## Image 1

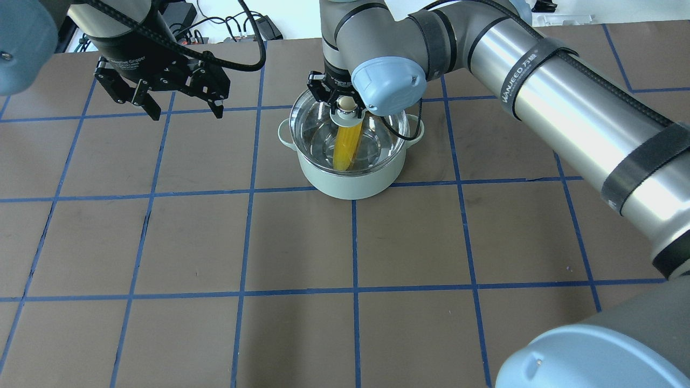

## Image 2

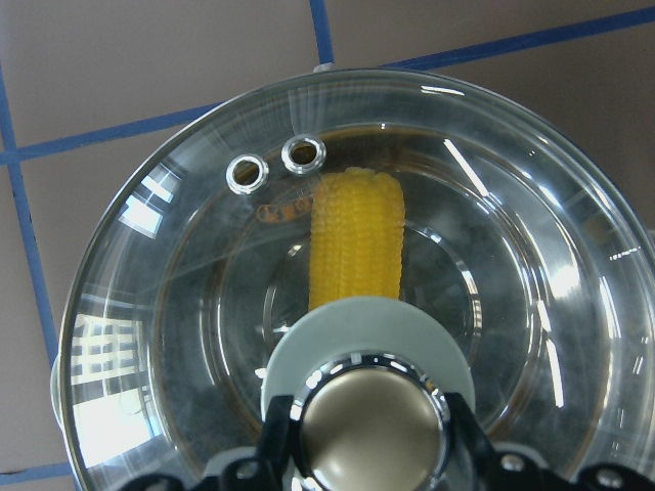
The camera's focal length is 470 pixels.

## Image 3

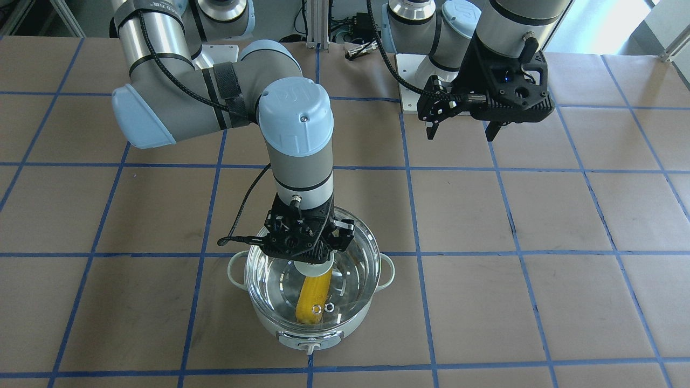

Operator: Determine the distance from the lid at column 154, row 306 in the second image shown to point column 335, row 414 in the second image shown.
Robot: approx 4.8 inches
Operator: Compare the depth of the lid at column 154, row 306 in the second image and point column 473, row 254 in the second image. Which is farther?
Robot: Looks like point column 473, row 254 in the second image.
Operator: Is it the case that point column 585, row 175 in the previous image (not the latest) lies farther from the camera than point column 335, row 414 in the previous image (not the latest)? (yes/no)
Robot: yes
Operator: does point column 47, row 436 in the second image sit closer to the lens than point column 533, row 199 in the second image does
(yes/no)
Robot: no
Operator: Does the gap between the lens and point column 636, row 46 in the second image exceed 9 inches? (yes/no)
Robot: yes
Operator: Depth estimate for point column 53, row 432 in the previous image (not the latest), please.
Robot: Its depth is about 13.9 inches.
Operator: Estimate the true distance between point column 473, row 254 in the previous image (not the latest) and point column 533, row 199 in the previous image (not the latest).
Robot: They're about 2.2 inches apart.
